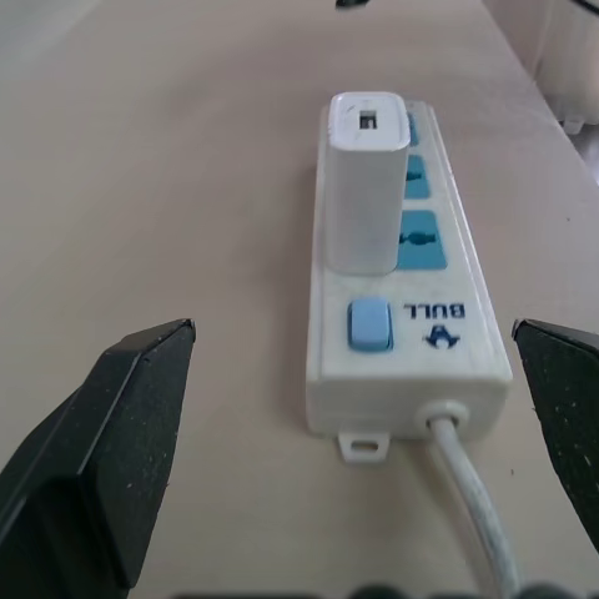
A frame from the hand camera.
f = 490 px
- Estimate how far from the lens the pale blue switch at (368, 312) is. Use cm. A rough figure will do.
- Around 14 cm.
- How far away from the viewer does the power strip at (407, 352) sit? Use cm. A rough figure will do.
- Maybe 13 cm.
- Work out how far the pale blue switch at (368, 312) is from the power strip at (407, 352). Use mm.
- About 16 mm, straight-line.
